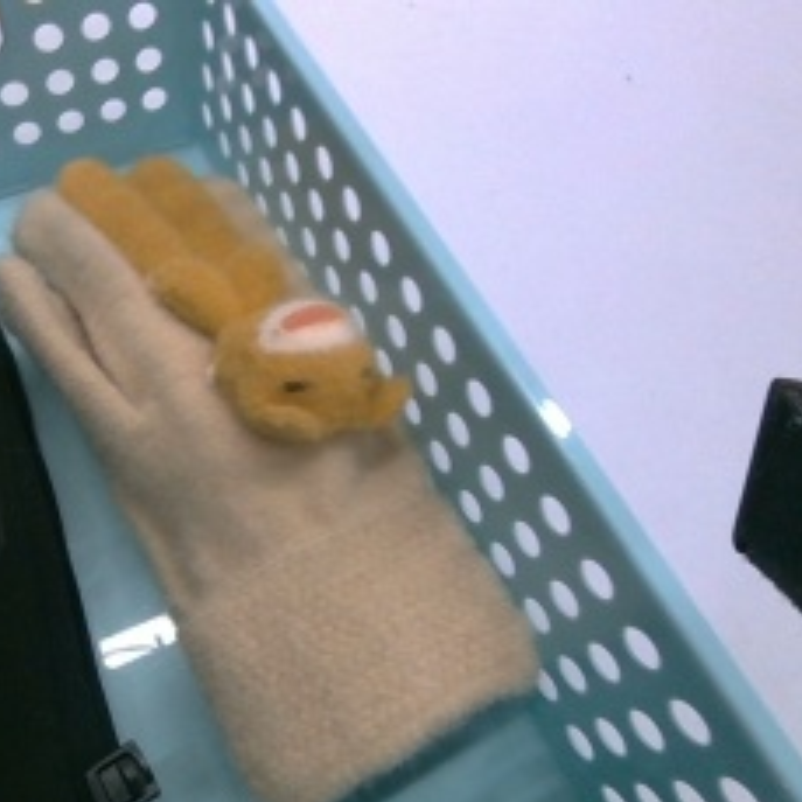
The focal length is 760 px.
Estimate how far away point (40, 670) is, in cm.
17.7
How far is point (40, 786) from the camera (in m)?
0.169
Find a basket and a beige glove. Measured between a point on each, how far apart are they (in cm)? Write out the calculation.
Basket: pixel (646, 754), depth ~ 15.9 cm
Beige glove: pixel (351, 628), depth ~ 16.9 cm
Offset across the image ~ 6.6 cm
Depth offset = 16.9 - 15.9 = 1.0 cm
Total distance = sqrt(offset across the image**2 + depth offset**2) = sqrt(6.6**2 + 1.0**2) = 6.7 cm
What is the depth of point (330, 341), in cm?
17.6
